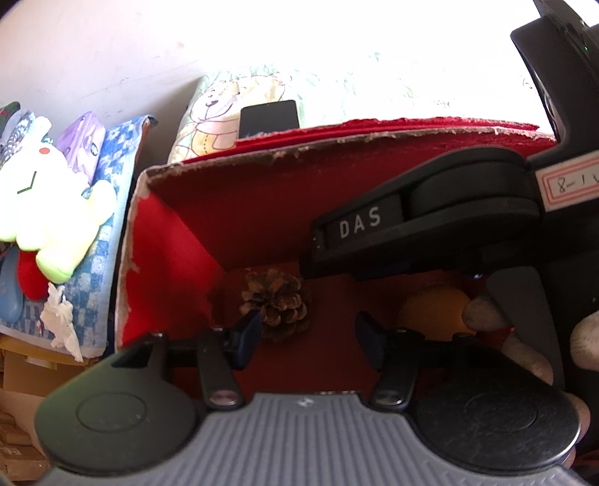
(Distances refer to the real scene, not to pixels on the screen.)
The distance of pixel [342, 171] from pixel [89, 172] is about 41.5 cm.
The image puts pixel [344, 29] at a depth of 37.9 cm.
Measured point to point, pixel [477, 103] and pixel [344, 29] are 26.1 cm apart.
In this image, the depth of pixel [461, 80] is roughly 36.2 cm.
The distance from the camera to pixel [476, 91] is 34.6 cm.
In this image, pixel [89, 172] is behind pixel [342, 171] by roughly 18.7 cm.
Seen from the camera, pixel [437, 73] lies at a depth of 37.1 cm.
